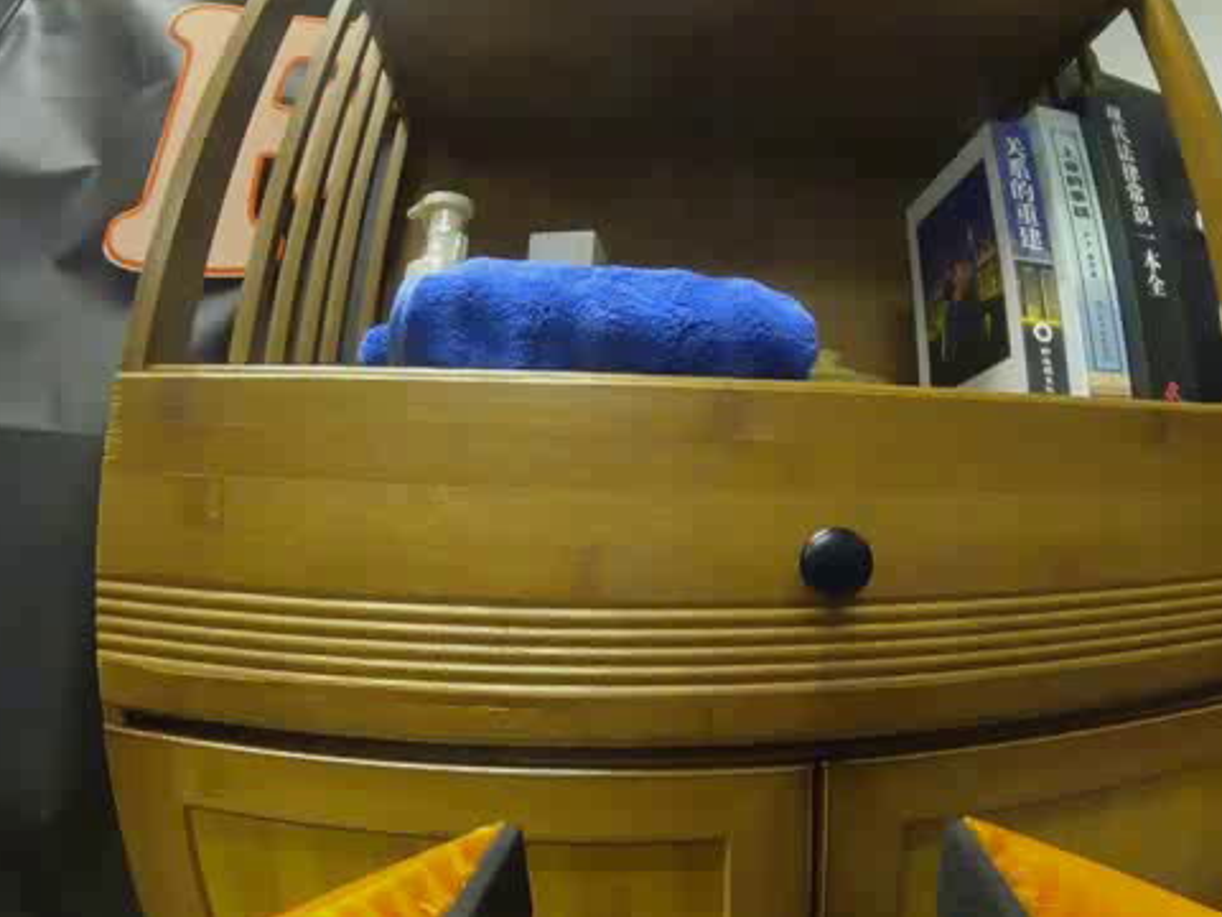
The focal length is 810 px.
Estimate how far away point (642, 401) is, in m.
0.270
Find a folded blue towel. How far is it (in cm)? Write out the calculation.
Position in the image: (602, 322)
Endpoints: (392, 310), (819, 326)
Span in pixels = sqrt((819 - 392)**2 + (326 - 310)**2) = 427 px
Physical span ~ 17.5 cm
Distance = focal length * physical span / span in pixels = 810 * 17.5 / 427 = 33.2 cm
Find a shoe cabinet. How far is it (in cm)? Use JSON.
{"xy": [709, 650], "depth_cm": 25.9}
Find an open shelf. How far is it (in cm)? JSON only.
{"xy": [864, 281], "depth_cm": 69.7}
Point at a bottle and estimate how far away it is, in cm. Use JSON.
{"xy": [436, 230], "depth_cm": 51.2}
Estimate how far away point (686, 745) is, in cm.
25.5
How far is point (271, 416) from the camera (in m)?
0.249
